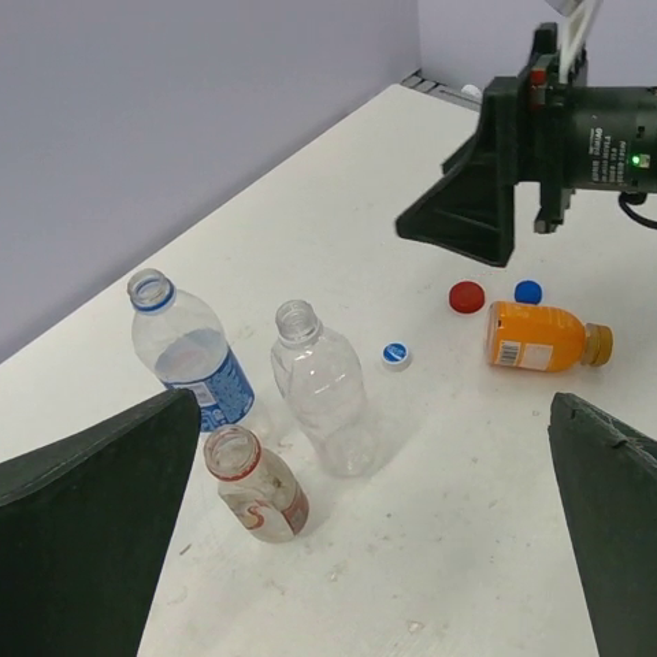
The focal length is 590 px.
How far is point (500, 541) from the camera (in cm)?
50.6
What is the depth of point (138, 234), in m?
0.759
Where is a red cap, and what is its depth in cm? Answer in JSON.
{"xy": [466, 297], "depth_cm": 66.9}
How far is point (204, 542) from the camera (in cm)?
53.0
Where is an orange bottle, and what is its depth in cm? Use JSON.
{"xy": [542, 341], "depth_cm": 56.5}
